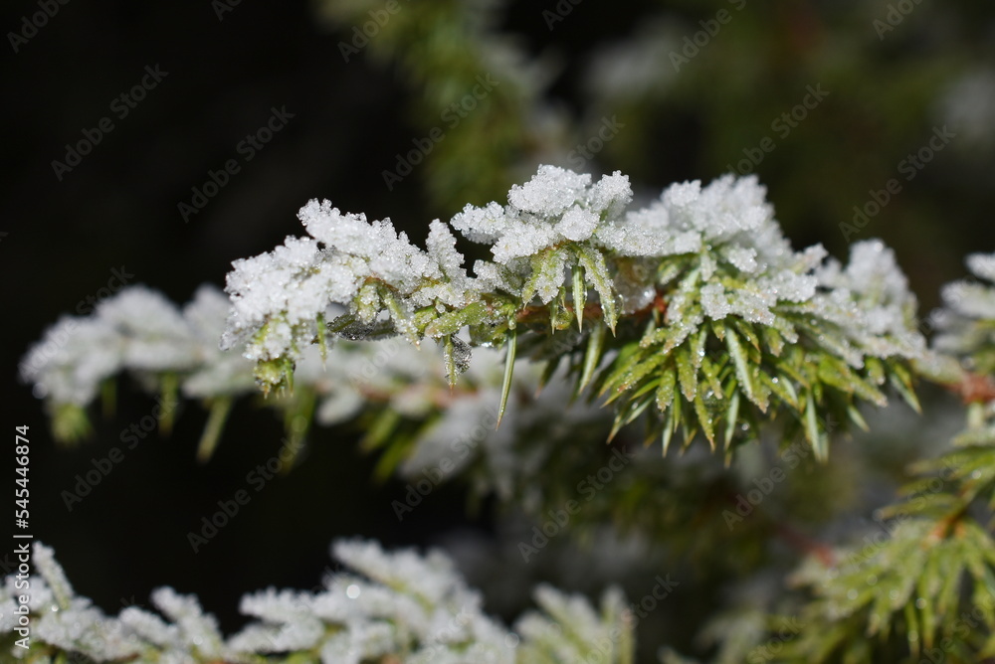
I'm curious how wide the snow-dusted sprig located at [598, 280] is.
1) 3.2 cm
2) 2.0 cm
1
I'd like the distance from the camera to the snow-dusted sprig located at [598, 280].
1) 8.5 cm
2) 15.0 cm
2
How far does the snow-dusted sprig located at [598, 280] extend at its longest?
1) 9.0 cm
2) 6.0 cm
1
